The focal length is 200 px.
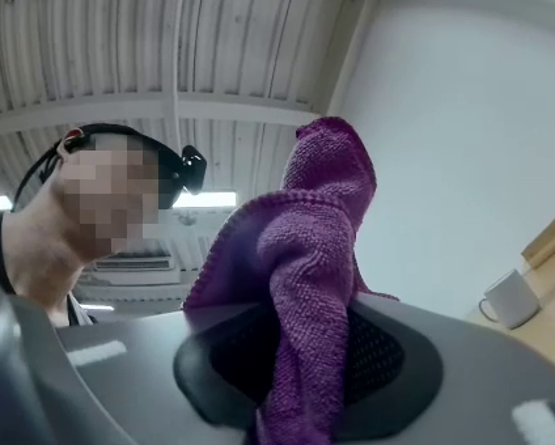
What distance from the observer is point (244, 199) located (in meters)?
2.711

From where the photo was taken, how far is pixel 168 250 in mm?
3256

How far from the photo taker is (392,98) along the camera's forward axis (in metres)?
0.969

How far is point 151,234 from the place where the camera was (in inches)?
106.77

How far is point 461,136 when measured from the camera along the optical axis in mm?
617

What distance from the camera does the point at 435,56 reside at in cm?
60.6

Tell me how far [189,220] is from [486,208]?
2435 mm

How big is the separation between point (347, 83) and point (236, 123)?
45.08 inches

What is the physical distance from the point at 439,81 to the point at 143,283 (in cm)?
478.8

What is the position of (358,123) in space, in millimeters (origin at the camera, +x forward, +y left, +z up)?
(1335, -614, 770)

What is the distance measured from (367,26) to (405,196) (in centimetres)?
135.0

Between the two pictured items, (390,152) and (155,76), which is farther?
(155,76)

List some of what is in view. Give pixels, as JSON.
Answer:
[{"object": "cloth", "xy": [297, 245]}]

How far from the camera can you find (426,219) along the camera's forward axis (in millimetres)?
898

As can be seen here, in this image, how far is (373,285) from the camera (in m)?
1.399

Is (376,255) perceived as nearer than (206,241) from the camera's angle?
Yes

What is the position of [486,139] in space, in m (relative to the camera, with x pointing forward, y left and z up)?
(0.506, -0.872, 0.328)

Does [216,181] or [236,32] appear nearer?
[236,32]
